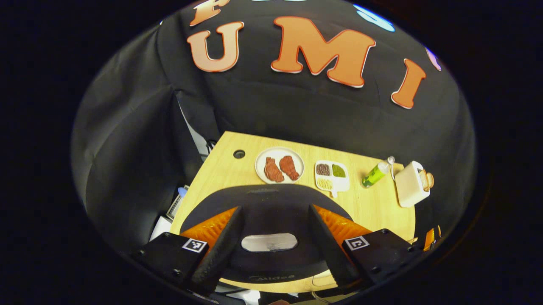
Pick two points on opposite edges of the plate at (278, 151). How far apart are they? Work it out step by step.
Physical size ~ 21.4 cm
Edge pixels: (255, 165), (303, 165)
Size in pixels = 303 - 255 = 48 px
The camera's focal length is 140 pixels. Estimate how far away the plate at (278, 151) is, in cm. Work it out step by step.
Distance = focal length * physical size / size in pixels = 140 * 21.4 / 48 = 62.4 cm
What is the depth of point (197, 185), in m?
0.492
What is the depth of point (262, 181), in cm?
53.3
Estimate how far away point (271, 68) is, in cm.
44.3
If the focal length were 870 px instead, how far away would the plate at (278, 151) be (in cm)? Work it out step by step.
Distance = focal length * physical size / size in pixels = 870 * 21.4 / 48 = 387.9 cm
